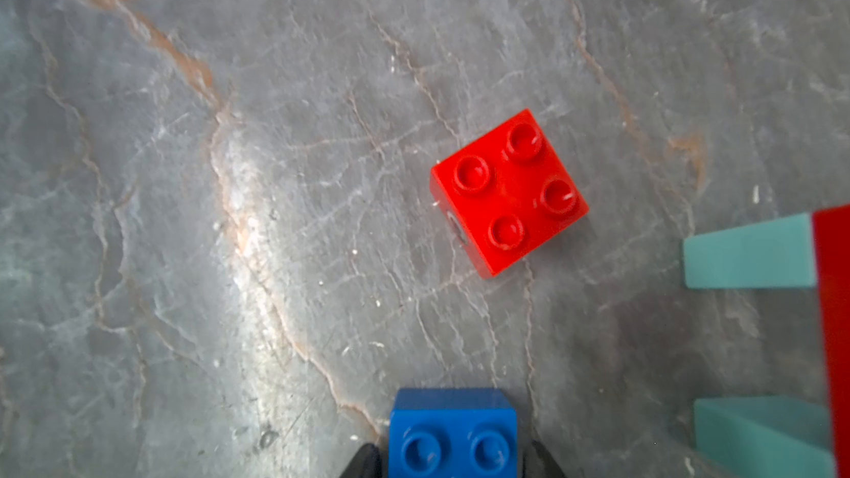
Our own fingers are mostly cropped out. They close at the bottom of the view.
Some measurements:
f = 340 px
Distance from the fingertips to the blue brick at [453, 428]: 1.7 cm.
